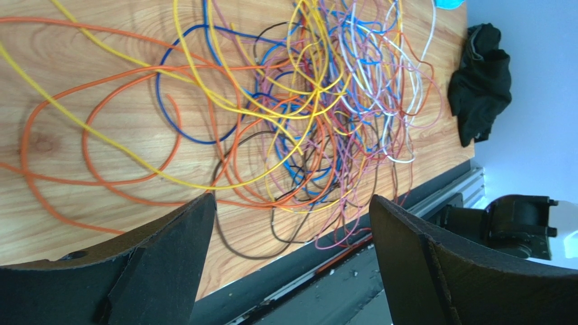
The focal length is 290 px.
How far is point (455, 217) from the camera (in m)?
0.48
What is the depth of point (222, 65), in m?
0.21
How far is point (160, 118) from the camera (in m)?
0.18
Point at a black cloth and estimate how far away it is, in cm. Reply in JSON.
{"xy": [480, 82], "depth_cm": 56.3}
